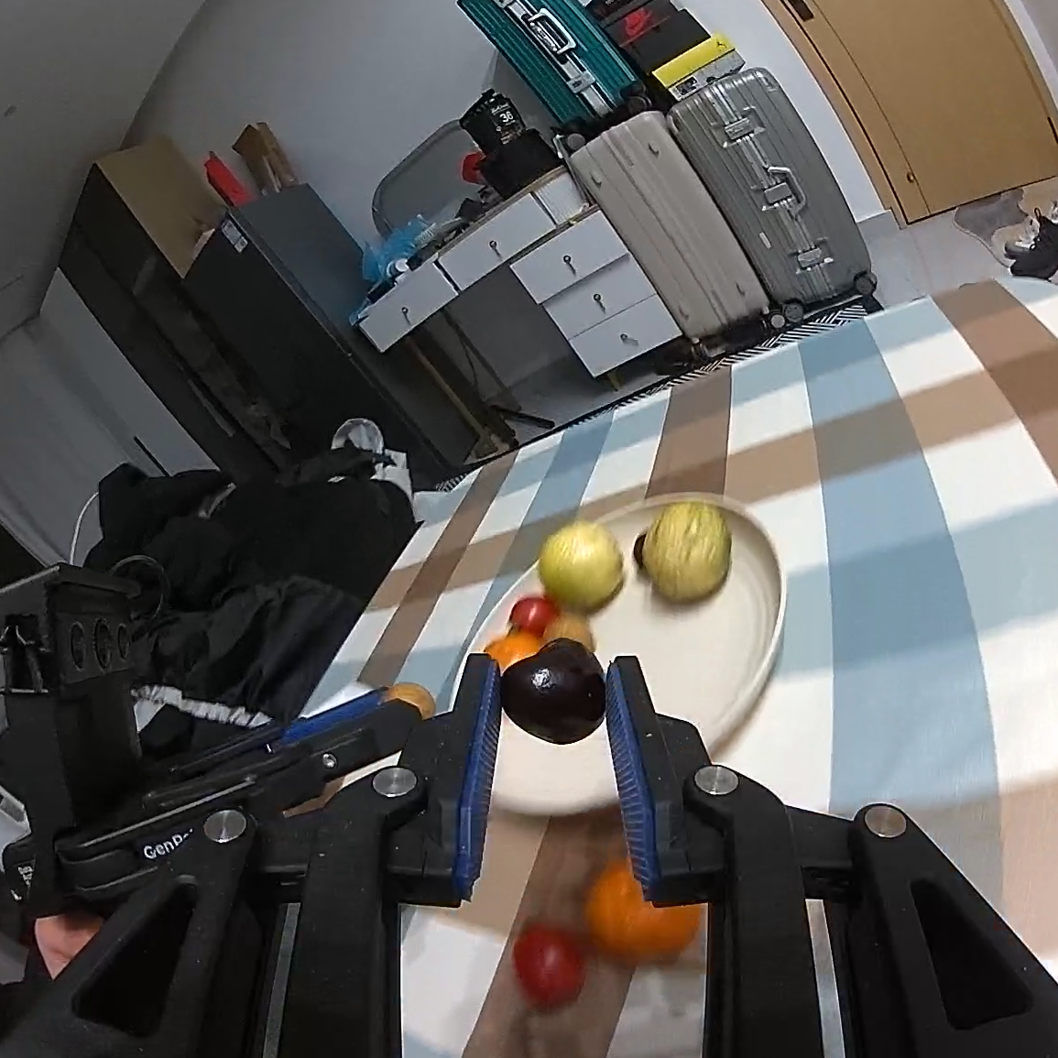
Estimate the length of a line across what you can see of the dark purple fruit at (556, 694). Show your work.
True span: about 2.1 cm
Edge pixels: (533, 654), (582, 738)
Apparent span = sqrt((582 - 533)^2 + (738 - 654)^2) = 97 px
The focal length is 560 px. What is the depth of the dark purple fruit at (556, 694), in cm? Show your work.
Depth = focal length * true span / apparent span = 560 * 2.1 / 97 = 12.1 cm
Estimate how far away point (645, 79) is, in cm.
121.5
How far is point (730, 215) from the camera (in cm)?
134.2
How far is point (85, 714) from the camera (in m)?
0.124
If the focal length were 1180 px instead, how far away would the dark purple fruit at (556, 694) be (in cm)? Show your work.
Depth = focal length * true span / apparent span = 1180 * 2.1 / 97 = 25.5 cm
